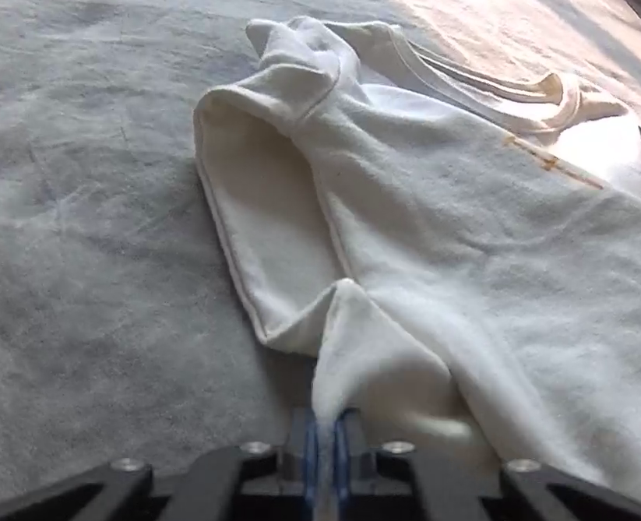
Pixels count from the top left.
<question>What's the range from the camera to the point at (21, 437)?</question>
<answer>16.2 cm</answer>
<question>I need the depth offset of the point at (415, 245) relative to the point at (515, 505), please.</question>
<answer>15.1 cm</answer>
<question>I'm trying to figure out if the point at (158, 231) or the point at (406, 357) is closer to the camera. Which?</question>
<answer>the point at (406, 357)</answer>
<question>Give the 3D distance separating the point at (77, 417) and the point at (415, 245).</question>
<answer>14.3 cm</answer>
